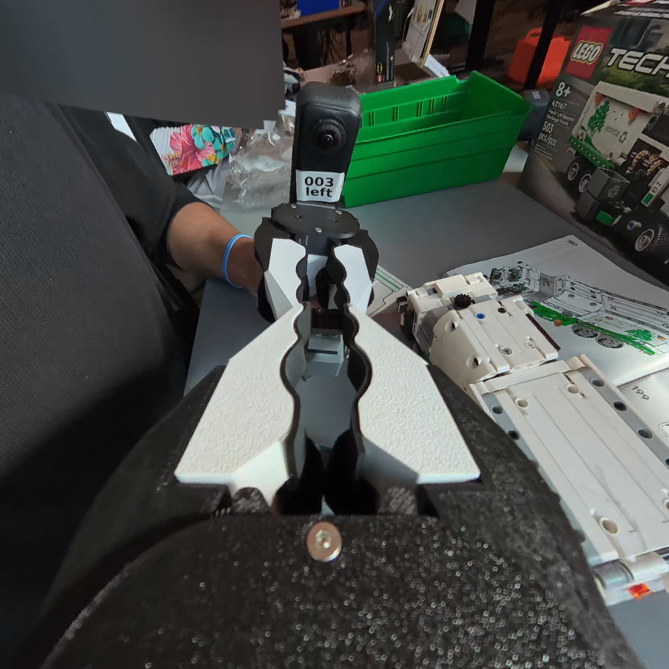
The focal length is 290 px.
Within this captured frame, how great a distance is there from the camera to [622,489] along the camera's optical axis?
146 millimetres

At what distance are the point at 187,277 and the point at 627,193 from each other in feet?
3.131

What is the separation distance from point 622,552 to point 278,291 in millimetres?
210

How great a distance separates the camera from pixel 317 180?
0.242 metres

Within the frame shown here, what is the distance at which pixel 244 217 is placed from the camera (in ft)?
1.764

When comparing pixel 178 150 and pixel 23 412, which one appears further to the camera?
pixel 178 150

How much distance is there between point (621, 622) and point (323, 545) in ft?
0.838

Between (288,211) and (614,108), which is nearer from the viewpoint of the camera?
(288,211)

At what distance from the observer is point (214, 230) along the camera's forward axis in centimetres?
39.3

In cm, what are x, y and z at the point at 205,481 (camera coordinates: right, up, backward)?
(-2.8, -3.2, -6.2)

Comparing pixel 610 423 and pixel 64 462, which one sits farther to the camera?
pixel 64 462

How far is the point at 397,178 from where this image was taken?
1.560 ft

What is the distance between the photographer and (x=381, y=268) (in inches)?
15.90

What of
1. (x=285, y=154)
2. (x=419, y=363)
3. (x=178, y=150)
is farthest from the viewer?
(x=178, y=150)

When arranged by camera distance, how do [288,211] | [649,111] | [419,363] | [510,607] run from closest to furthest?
[510,607], [419,363], [288,211], [649,111]

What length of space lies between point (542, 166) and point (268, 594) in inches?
22.13

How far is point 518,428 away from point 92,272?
32.2 cm

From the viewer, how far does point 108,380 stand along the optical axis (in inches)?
9.36

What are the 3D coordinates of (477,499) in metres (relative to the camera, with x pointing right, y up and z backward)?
(0.029, -0.033, -0.059)

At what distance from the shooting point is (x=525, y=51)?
262.3 cm

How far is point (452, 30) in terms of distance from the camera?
361.7 cm

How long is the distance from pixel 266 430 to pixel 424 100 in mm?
698

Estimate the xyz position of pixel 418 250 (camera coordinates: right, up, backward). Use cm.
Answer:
(11.8, 11.8, -41.8)
